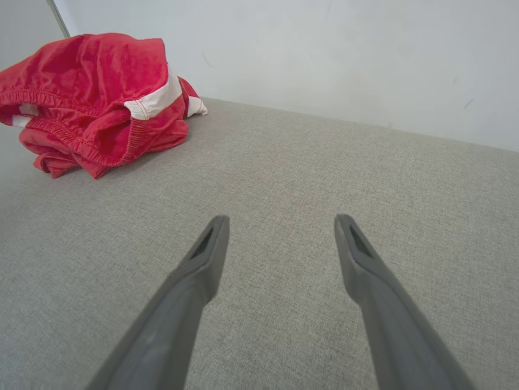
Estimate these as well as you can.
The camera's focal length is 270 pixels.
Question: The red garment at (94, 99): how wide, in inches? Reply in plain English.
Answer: The width across the red garment at (94, 99) works out to 7.1 inches.

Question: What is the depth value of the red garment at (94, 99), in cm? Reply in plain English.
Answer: The camera is separated from the red garment at (94, 99) by 30.3 centimetres.

